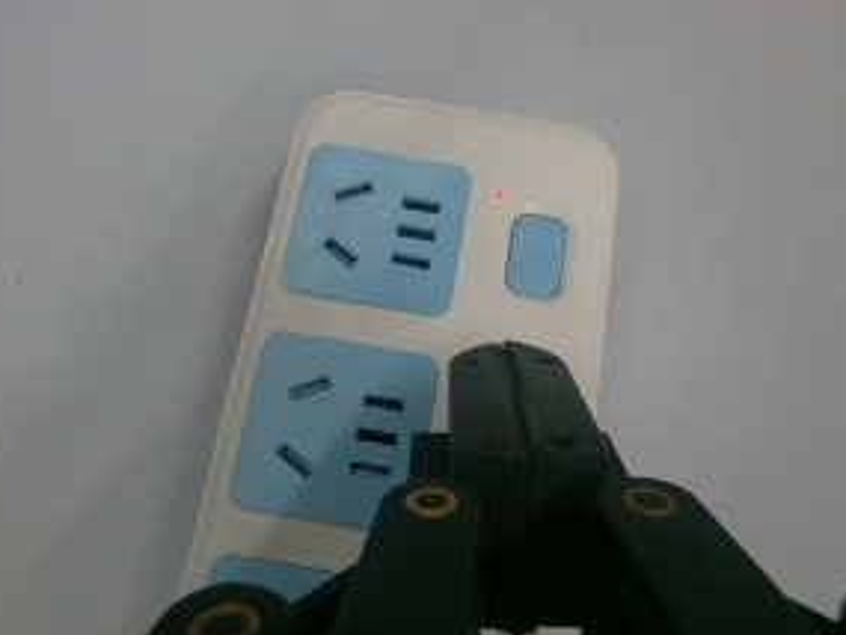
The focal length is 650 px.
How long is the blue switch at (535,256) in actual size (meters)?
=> 0.018 m.
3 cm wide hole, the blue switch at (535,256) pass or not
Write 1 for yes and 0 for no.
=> 1
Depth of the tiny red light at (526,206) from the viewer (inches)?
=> 5.4 in.
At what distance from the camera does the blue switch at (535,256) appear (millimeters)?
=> 134 mm.
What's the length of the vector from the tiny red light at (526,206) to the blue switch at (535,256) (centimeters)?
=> 1.2 cm.
